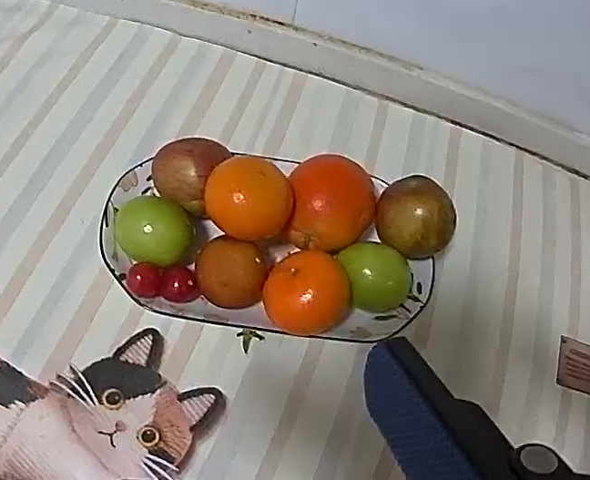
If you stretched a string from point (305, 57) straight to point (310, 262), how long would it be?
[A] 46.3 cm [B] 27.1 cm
[B]
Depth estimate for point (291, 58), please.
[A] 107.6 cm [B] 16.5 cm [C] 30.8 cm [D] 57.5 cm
[D]
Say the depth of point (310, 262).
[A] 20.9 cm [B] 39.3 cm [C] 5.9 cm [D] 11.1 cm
[B]
